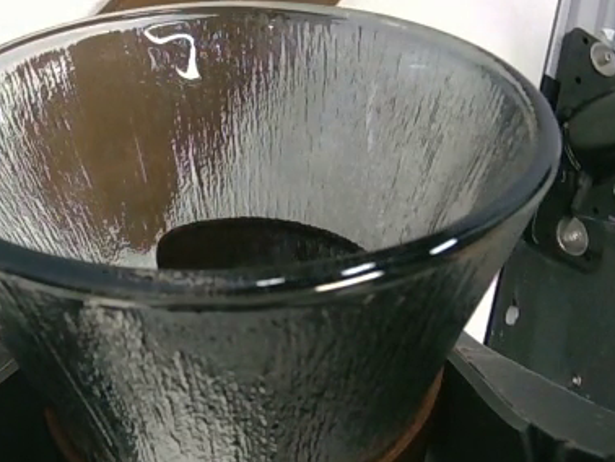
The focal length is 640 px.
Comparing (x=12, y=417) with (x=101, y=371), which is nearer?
(x=101, y=371)

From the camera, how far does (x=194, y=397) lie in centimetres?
6.2

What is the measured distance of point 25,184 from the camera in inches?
3.81

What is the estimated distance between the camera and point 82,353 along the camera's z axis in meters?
0.06

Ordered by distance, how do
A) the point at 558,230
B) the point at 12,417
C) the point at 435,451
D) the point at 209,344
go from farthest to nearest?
1. the point at 558,230
2. the point at 435,451
3. the point at 12,417
4. the point at 209,344

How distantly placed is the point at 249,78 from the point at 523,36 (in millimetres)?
458

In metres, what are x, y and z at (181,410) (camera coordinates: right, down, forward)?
(-0.013, 0.018, 0.063)

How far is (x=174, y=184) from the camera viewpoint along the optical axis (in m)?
0.12

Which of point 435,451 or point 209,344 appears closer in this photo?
point 209,344

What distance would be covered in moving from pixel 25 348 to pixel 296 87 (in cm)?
7.3

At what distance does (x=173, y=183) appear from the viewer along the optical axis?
4.92 inches

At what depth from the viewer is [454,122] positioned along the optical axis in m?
0.10

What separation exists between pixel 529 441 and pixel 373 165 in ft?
0.19

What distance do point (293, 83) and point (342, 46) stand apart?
0.46 inches

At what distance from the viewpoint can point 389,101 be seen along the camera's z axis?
112mm

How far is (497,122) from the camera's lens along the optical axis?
3.61 inches

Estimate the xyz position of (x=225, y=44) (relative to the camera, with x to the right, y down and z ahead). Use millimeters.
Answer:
(-15, -35, 119)

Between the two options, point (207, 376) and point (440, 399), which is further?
point (440, 399)

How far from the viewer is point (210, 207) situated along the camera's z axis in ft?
0.43

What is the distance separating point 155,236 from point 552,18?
50.6 centimetres

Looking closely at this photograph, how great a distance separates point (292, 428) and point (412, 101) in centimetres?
6.2

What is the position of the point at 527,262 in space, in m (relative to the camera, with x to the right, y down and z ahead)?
(0.160, 0.023, 0.473)

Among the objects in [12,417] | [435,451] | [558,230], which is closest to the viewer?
[12,417]
